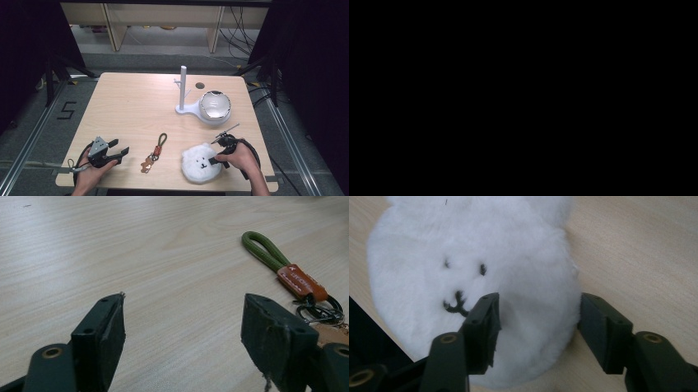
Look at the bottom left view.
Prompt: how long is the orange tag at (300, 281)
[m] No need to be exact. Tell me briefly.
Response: The true length of the orange tag at (300, 281), not its pixel size, is 0.04 meters.

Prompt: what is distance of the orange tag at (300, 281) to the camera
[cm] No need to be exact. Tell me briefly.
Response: The depth of the orange tag at (300, 281) is 18 centimeters.

